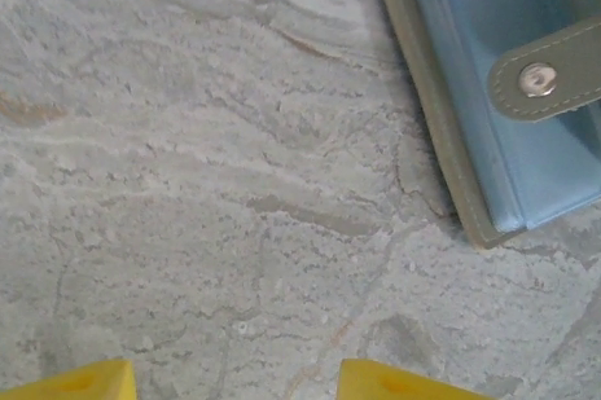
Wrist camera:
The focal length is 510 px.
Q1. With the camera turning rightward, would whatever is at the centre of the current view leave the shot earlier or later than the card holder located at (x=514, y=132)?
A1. earlier

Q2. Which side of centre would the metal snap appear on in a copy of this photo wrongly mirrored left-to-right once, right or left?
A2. left

